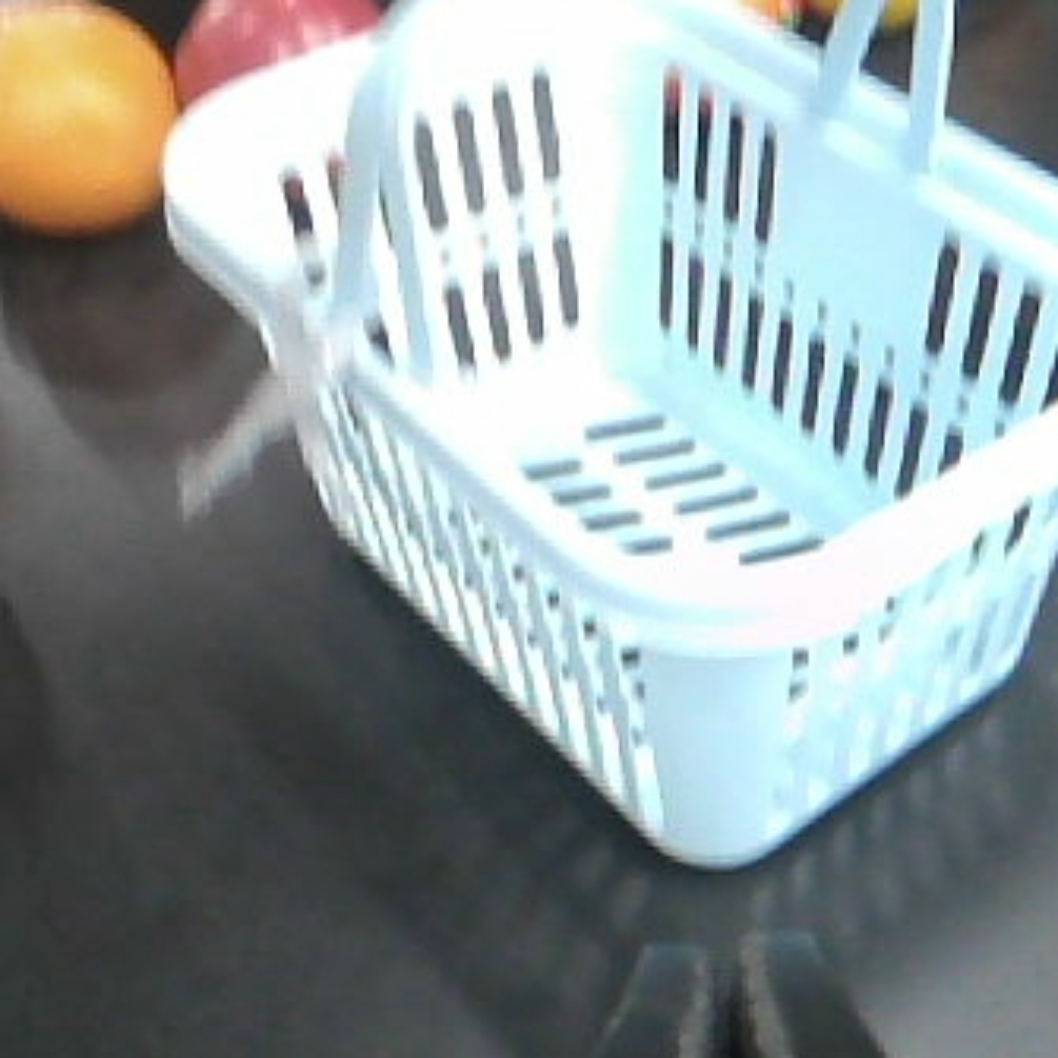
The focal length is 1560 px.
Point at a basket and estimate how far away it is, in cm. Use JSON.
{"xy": [822, 709], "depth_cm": 42.0}
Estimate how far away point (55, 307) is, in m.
0.651
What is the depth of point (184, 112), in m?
0.667
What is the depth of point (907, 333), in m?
0.505
